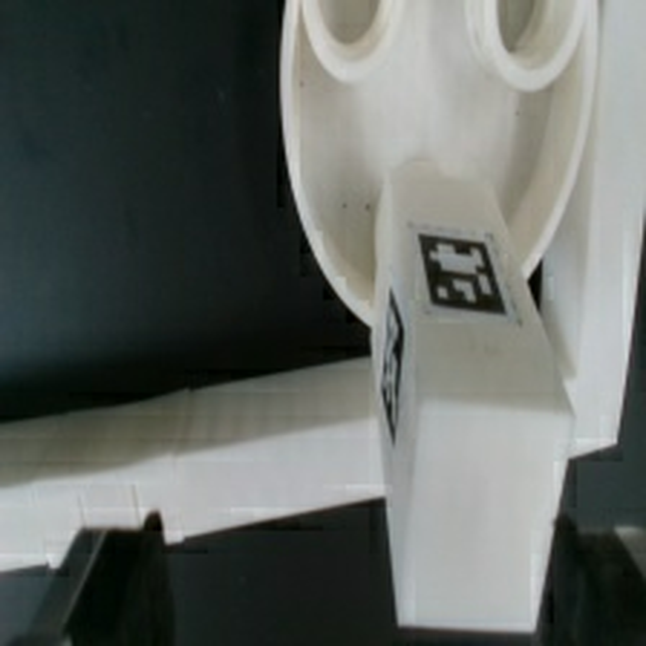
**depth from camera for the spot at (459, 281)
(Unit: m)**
0.124

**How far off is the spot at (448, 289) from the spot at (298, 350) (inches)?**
3.3

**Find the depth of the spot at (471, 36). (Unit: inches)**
6.3

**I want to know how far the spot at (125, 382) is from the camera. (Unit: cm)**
19.0

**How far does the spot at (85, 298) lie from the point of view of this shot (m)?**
0.182

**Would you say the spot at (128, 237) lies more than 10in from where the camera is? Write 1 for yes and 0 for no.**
0

